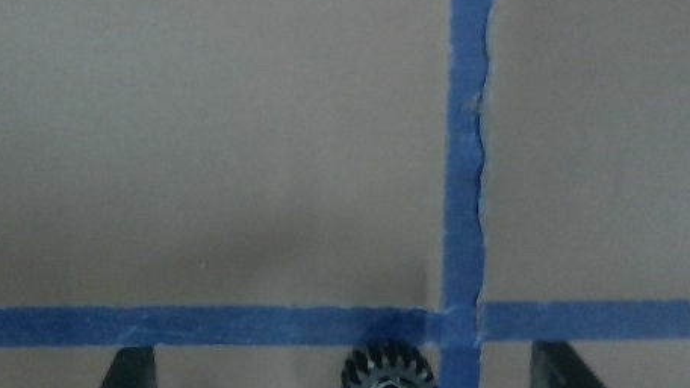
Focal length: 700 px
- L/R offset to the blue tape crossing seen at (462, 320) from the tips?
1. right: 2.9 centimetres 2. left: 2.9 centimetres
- 1.
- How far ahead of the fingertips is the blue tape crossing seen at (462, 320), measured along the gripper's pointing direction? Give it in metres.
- 0.007 metres
